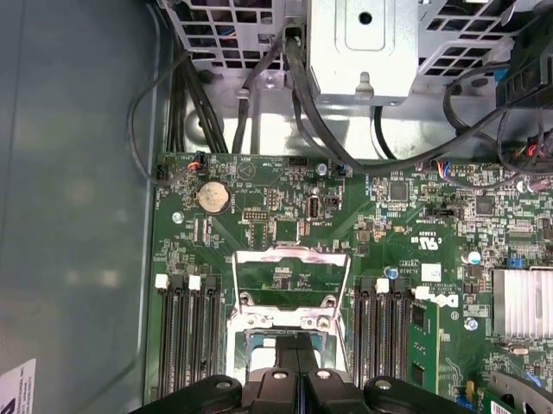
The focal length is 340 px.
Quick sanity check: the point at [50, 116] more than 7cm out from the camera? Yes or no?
Yes

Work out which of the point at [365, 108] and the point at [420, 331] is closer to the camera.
The point at [420, 331]

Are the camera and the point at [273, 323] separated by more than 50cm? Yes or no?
No

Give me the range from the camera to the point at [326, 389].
9.8cm

